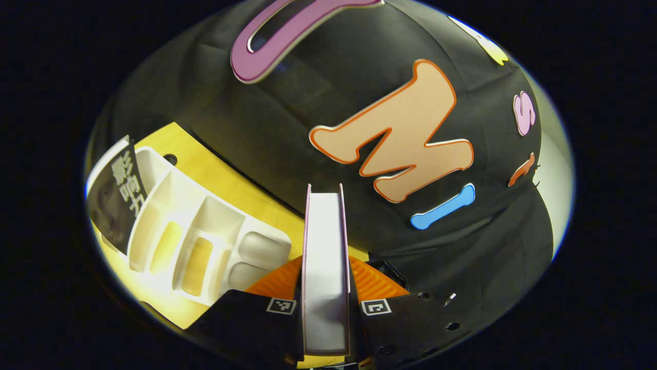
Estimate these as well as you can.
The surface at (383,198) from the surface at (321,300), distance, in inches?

~15.7 in

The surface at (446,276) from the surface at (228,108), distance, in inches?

~53.4 in

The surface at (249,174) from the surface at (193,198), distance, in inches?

~9.5 in

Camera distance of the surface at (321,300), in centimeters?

Roughly 8.8 cm from the viewpoint.

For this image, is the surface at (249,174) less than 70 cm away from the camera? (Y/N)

Y

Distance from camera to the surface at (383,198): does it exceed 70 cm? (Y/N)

N

